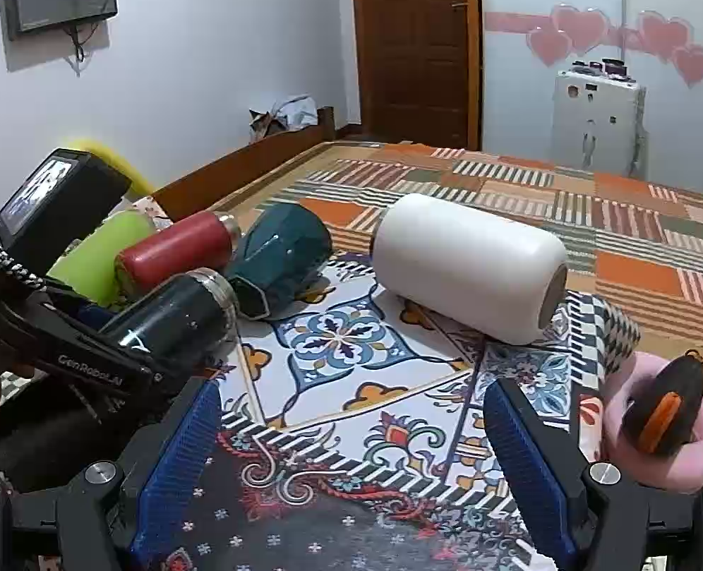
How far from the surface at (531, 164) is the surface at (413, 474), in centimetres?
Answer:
About 124.1cm
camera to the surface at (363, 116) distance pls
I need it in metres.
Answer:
About 2.948m
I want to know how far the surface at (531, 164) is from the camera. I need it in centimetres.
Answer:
About 123.8cm
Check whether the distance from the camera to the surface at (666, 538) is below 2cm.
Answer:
No
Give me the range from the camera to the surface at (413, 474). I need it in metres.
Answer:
About 0.220m
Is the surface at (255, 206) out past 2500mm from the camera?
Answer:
No
